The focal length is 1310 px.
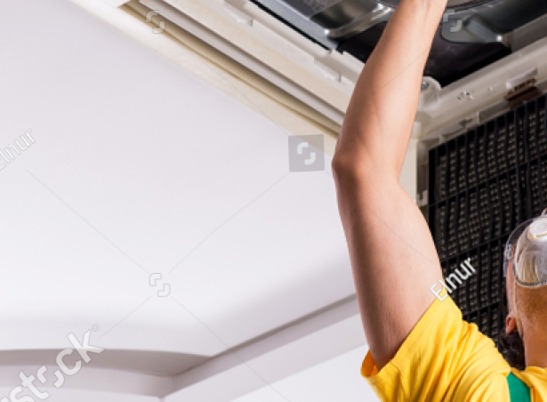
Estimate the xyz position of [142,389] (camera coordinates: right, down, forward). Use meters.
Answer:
(-0.47, 0.67, 4.67)

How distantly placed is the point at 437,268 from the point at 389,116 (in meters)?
0.26

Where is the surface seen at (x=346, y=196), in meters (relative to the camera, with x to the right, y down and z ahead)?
(0.11, -0.01, 2.00)

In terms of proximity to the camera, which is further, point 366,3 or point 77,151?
point 77,151

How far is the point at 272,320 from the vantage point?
4260 millimetres

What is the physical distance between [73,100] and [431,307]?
1635 mm

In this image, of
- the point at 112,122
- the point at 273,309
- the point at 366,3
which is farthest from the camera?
the point at 273,309

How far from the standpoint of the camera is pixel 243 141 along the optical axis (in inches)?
137

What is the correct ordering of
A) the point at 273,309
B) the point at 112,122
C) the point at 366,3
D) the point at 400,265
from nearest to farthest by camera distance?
the point at 400,265 → the point at 366,3 → the point at 112,122 → the point at 273,309

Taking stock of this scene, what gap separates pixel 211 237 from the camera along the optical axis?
12.8 ft

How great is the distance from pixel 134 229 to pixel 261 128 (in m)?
0.67

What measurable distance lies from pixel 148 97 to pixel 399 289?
4.97ft

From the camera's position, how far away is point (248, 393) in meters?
4.30

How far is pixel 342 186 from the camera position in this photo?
2.01 m

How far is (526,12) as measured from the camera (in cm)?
287

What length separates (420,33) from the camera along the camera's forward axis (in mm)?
2087

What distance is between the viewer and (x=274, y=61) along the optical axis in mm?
3007

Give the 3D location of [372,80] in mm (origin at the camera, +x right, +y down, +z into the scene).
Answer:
(153, -187, 2023)

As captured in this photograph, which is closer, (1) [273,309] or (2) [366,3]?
(2) [366,3]

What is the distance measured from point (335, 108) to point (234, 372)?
1495 millimetres

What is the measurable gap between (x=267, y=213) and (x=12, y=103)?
79 centimetres

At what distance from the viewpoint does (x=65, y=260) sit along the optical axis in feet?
13.4

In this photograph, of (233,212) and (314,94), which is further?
(233,212)
